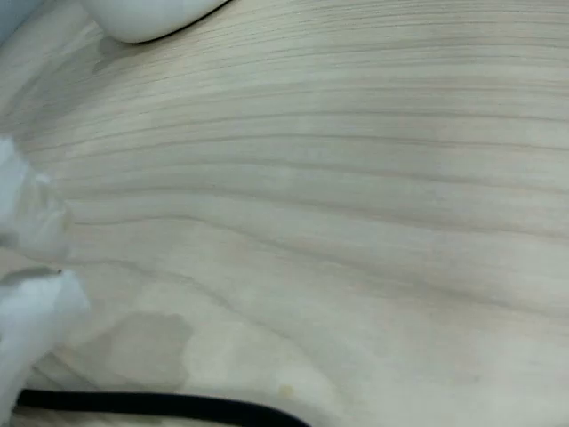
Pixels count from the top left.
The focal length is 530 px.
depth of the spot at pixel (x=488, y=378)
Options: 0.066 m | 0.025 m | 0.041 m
0.066 m
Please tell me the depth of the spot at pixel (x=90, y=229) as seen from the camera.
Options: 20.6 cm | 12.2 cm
12.2 cm
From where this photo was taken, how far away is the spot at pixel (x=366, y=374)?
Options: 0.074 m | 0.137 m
0.074 m
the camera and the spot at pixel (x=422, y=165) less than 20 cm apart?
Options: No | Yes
Yes
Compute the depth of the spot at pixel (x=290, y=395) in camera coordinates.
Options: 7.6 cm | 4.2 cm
7.6 cm
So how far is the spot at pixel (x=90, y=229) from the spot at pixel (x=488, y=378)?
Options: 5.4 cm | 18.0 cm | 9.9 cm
9.9 cm
